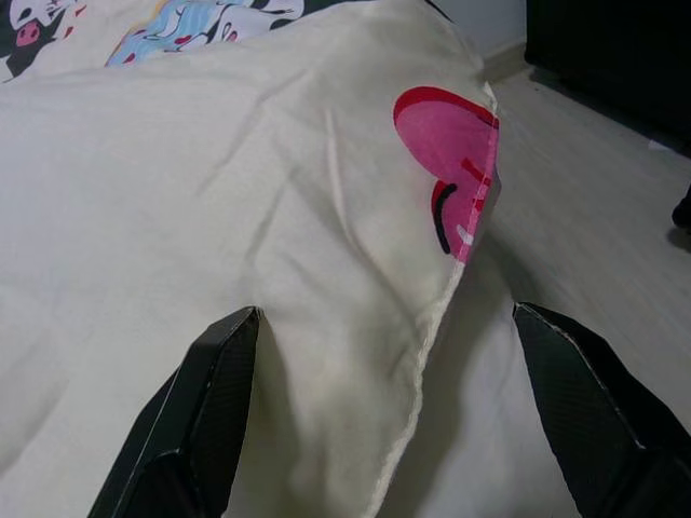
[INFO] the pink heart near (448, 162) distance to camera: 15 cm.
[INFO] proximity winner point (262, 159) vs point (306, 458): Point (306, 458).
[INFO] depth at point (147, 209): 14 cm.
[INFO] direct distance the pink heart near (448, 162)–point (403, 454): 10 cm.
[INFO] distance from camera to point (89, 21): 50 cm.
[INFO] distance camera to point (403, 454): 11 cm.
